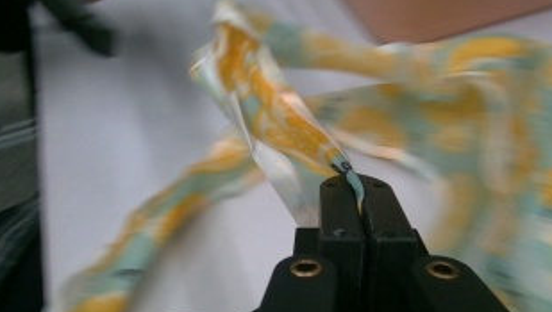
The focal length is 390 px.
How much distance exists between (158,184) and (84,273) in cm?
6.2

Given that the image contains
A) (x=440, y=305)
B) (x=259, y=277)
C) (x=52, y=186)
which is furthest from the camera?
(x=52, y=186)

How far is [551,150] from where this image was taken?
0.212 meters

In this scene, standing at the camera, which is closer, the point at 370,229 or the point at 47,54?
the point at 370,229

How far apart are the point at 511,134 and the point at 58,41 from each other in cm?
35.0

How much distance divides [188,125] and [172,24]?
118 millimetres

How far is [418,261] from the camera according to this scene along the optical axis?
0.227 feet

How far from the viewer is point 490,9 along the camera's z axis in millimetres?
289

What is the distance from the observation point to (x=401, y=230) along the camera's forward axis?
0.076 m

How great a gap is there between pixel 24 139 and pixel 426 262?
4.420ft

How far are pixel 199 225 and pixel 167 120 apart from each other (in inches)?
3.51

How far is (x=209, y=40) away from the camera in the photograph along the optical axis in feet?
1.054

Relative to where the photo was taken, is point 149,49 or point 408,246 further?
point 149,49

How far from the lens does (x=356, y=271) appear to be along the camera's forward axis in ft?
0.250

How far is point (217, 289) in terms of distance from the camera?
19.1 cm

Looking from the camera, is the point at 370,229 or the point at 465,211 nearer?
the point at 370,229

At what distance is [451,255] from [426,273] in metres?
0.130

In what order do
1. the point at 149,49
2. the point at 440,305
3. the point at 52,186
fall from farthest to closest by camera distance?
the point at 149,49 → the point at 52,186 → the point at 440,305

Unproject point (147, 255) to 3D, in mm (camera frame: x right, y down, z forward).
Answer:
(-64, 50, 198)

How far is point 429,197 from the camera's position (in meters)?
0.203

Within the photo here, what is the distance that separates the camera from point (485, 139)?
219mm

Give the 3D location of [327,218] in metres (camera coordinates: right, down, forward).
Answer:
(0.012, 0.014, 0.084)

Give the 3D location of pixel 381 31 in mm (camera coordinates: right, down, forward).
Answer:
(78, -92, 284)
